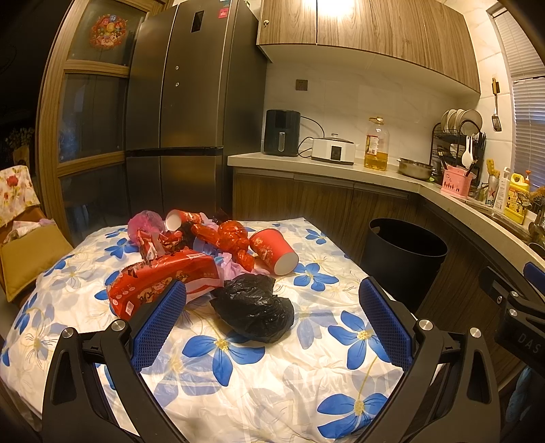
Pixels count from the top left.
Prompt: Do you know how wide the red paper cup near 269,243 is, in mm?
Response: 55 mm

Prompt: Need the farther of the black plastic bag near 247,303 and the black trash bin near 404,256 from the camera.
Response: the black trash bin

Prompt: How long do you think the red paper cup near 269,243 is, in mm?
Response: 99 mm

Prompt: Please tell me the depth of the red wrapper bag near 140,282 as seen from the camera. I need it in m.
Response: 0.198 m

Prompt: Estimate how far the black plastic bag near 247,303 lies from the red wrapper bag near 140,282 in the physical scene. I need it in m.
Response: 0.129 m

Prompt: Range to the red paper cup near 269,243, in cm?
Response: 38.8 cm

